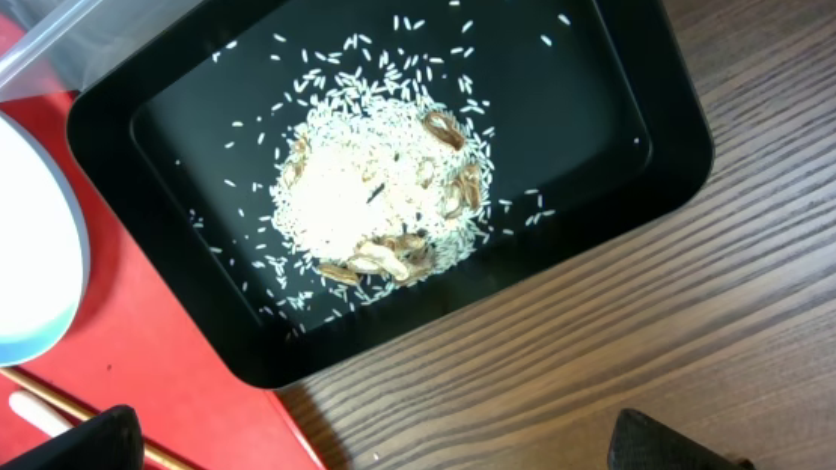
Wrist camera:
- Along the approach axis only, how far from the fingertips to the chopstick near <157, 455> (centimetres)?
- About 19.1 cm, forward only.
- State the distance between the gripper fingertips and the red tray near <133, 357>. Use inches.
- Distance is 11.6 in.
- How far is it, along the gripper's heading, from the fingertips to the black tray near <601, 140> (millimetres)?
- Roughly 183 mm.
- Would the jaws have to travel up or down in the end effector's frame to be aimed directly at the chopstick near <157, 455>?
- It's down in the gripper's frame.
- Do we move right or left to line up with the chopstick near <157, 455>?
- Left!
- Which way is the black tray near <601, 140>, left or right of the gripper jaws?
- Right!
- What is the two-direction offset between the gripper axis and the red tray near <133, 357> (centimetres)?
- It's 16.7 cm left and 13.4 cm down.
